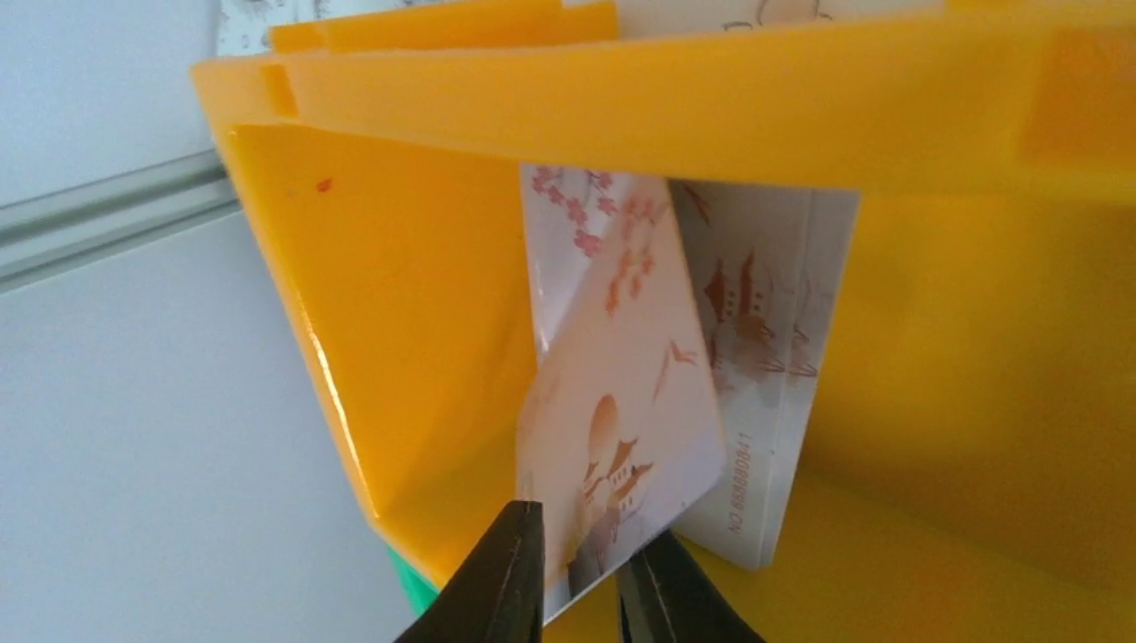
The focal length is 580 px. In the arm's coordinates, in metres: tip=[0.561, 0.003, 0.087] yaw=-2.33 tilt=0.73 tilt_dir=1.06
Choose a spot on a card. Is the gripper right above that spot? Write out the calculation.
Card: pixel (620, 449)
Where the gripper would land: (581, 529)
Gap right in the image ≈ 0.003 m
Gap up in the image ≈ 0.018 m
Image right, in the arm's axes = (cos(yaw), sin(yaw)) = (cos(-2.33), sin(-2.33)) = (-0.688, -0.725)
Image up, in the arm's axes = (-sin(yaw), cos(yaw)) = (0.725, -0.688)
Move = gap right × image right + gap up × image up = 0.003 × (-0.688, -0.725) + 0.018 × (0.725, -0.688) = (0.011, -0.015) m
Goal = tip + move = (0.561, 0.003) + (0.011, -0.015) = (0.572, -0.012) m
Length of the move = √(0.011² + (-0.015)²) = 0.019 m
Lined up (within 0.02 m)? 0.019 < 0.02, so yes
